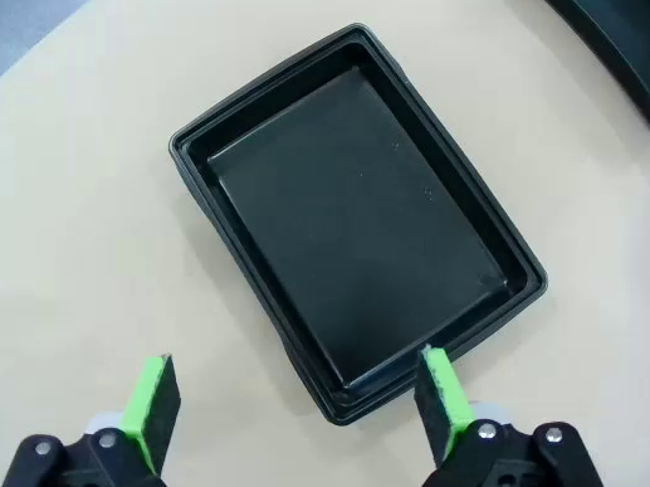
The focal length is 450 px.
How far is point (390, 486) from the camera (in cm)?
23.5
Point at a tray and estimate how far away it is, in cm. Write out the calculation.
Pixel: (376, 251)
Edges: (251, 286), (459, 151)
Size in pixels = √((459 − 251)² + (286 − 151)²) = 248 px
Actual size ≈ 13.4 cm
Depth = focal length × actual size / size in pixels = 450 × 13.4 / 248 = 24.3 cm
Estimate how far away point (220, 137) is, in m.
0.272
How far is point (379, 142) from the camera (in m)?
0.271
